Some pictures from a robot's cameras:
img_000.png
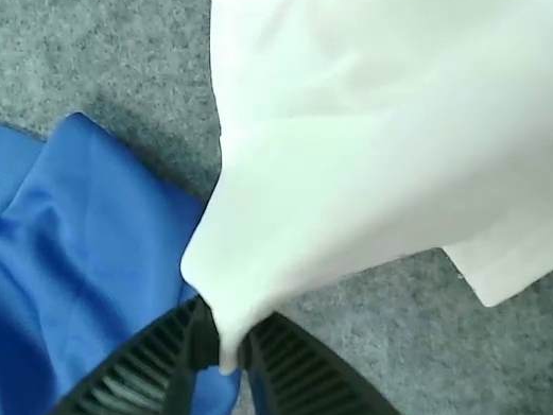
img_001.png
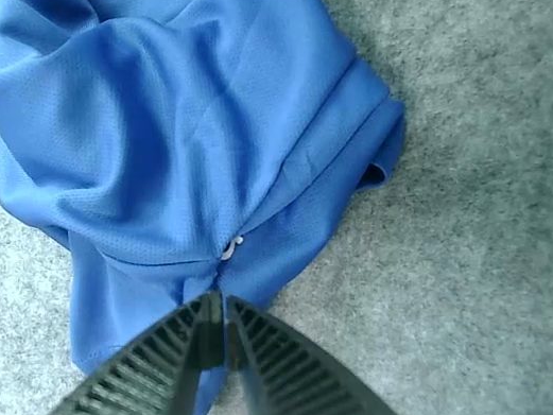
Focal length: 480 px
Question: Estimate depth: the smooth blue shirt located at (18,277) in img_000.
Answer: around 17 cm

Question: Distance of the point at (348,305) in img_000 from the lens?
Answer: around 19 cm

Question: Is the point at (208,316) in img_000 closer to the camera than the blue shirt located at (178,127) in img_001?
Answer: yes

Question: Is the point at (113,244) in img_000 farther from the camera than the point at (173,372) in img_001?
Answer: yes

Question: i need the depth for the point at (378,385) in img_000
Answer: around 20 cm

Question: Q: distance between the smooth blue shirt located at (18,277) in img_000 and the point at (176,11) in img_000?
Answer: around 12 cm

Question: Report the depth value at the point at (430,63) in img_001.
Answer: around 20 cm

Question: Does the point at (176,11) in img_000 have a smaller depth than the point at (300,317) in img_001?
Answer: yes

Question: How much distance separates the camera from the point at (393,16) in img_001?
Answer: around 20 cm

